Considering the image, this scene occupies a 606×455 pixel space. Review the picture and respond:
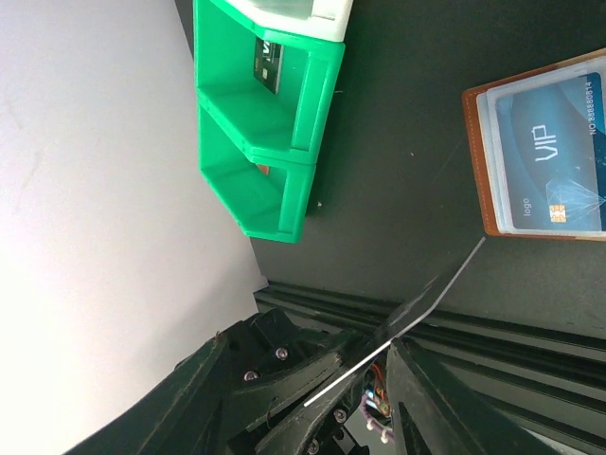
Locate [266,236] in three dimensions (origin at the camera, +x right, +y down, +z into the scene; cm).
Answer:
(-4.0, 1.0, 45.9)

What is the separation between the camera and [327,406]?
0.140 metres

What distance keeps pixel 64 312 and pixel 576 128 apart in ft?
2.196

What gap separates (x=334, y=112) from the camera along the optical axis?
0.373 meters

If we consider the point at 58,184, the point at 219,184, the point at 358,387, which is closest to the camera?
the point at 358,387

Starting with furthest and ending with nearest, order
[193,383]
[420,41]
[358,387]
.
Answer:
[420,41] → [358,387] → [193,383]

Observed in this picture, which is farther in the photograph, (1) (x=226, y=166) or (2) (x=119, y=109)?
(2) (x=119, y=109)

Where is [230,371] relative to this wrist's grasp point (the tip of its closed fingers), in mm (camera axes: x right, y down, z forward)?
(-21, 4, 1)

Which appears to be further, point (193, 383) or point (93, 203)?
point (93, 203)

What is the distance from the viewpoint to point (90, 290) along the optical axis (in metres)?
0.597

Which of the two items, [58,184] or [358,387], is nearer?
[358,387]

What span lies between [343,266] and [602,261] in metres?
0.267

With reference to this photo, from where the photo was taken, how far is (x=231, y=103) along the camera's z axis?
0.421 m

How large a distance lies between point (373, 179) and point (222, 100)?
0.199 meters

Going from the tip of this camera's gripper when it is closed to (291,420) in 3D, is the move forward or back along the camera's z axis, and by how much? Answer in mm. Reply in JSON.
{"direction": "forward", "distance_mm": 51}

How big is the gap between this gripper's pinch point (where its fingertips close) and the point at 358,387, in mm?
91

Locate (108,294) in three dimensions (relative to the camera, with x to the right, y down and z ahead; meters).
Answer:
(-0.316, 0.109, 0.610)

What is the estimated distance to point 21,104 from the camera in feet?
1.843

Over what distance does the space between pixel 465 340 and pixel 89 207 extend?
0.578m

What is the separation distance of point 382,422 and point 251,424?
15.08 inches

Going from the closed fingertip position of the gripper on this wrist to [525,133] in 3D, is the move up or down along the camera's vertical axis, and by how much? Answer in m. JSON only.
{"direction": "up", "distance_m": 0.090}

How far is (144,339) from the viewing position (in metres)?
0.635

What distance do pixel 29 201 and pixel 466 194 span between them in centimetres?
60.9

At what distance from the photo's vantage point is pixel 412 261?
34.9cm

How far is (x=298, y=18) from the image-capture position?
0.285 metres

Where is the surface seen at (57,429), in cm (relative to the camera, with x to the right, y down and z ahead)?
(-37.4, 31.1, 56.7)

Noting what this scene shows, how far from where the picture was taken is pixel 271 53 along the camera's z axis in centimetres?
42.2
